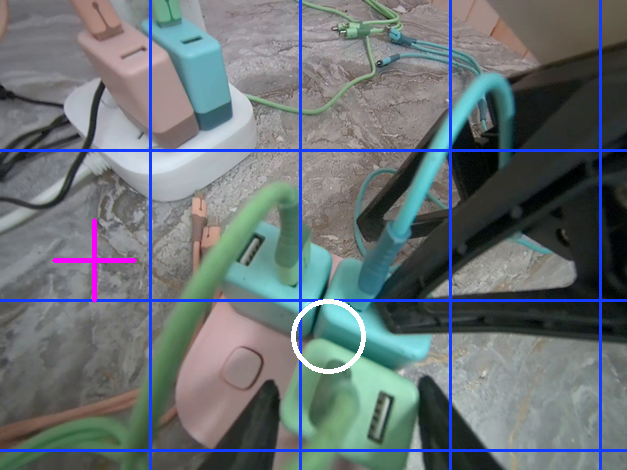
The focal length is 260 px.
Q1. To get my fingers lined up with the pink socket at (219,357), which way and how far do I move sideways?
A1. Left: 5.1 centimetres

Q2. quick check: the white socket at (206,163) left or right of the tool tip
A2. Left

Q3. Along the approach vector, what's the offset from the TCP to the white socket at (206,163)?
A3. 12.3 centimetres

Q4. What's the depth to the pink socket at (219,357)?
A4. 10.7 centimetres

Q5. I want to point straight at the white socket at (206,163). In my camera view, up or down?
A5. Up

